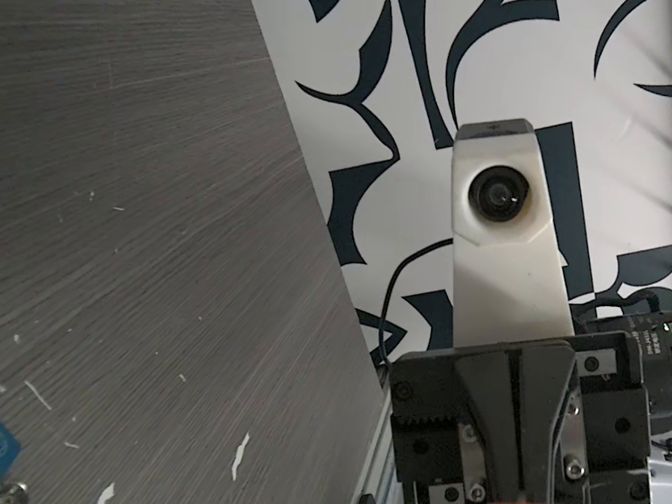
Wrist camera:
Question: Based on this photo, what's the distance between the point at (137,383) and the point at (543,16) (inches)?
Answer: It comes to 19.6 inches.

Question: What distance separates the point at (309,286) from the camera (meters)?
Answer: Around 0.575 meters.

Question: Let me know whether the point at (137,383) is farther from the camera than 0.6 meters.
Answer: no

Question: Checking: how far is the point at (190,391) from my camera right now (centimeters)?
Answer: I'd estimate 37.8 centimeters.

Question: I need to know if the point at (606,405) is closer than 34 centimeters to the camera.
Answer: yes

